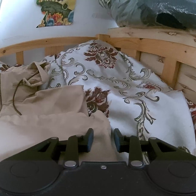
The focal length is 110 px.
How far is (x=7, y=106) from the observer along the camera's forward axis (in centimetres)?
25.6

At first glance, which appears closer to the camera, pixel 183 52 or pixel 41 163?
pixel 41 163

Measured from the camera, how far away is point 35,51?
54.8 centimetres

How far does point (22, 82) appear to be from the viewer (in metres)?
0.283

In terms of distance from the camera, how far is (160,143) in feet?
0.241

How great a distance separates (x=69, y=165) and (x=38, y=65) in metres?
0.341

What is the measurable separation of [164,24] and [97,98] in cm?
30.2

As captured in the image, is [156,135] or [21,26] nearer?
[156,135]

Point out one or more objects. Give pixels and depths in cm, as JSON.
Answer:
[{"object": "floral bedspread", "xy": [155, 96], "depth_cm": 18.8}, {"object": "jacket", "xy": [45, 108], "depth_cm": 25.3}, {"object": "wooden bed rail", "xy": [155, 45], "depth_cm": 31.2}]

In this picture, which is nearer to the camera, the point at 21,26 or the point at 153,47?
the point at 153,47

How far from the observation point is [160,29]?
0.292 meters

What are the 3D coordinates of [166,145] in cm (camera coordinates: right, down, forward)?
(5.2, 3.6, 6.9)

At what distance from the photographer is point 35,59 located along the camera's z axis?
568mm

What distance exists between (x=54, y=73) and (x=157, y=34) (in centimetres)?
40.6

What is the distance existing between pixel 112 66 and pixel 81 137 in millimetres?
372

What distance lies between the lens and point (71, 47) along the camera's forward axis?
60.2 cm

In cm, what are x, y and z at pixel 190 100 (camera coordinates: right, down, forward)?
(26.6, 0.2, 24.4)

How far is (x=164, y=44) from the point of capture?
0.276 metres
